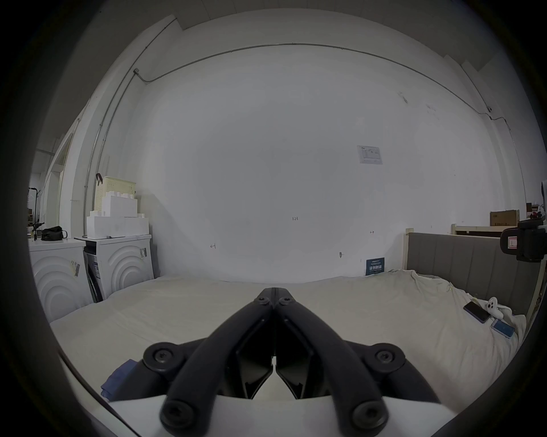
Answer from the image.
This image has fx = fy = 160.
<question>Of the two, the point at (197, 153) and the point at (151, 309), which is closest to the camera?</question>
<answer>The point at (151, 309).</answer>
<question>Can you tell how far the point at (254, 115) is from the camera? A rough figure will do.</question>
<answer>1.2 m.</answer>
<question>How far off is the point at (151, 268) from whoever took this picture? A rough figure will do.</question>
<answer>1.1 m.</answer>
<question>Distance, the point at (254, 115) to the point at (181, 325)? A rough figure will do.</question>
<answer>1.5 m.</answer>
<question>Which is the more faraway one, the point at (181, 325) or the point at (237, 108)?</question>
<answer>The point at (237, 108).</answer>
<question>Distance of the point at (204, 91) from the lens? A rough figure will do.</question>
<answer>1.3 m.</answer>
